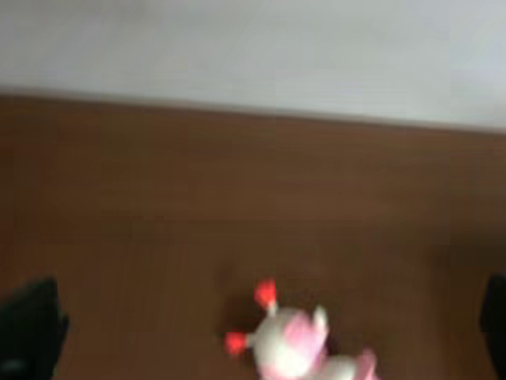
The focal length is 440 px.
From the wrist camera's point of view, how high or low is the pink pig toy seen at column 285, row 341 relative to the gripper's aim in mm? Roughly is fine. -> The TCP, moving up or down in the tool frame to center on the pink pig toy seen at column 285, row 341, needs to go 214 millimetres down.
Relative to the gripper, how far over to the left or right is the pink pig toy seen at column 285, row 341 in mm? Roughly is fine. -> In the left-right direction, the pink pig toy seen at column 285, row 341 is displaced from the claw by 8 millimetres to the right.
Is the gripper going to be short of the pink pig toy seen at column 285, row 341 even after moving 400 millimetres in the direction it points? Reply YES or NO. -> NO
